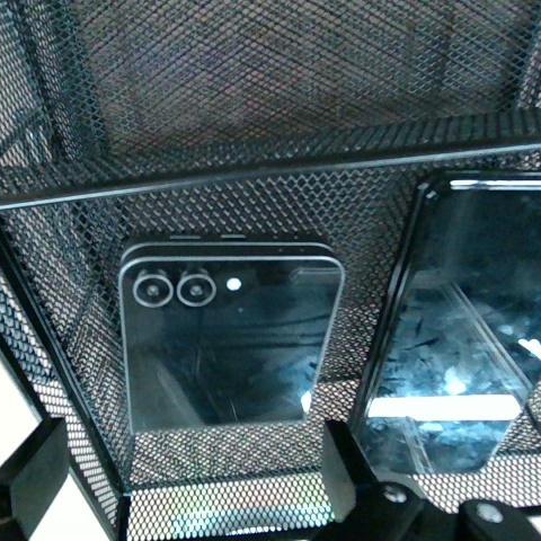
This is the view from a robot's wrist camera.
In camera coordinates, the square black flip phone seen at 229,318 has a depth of 14.8 centimeters.
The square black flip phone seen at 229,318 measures 7.2 centimeters across.
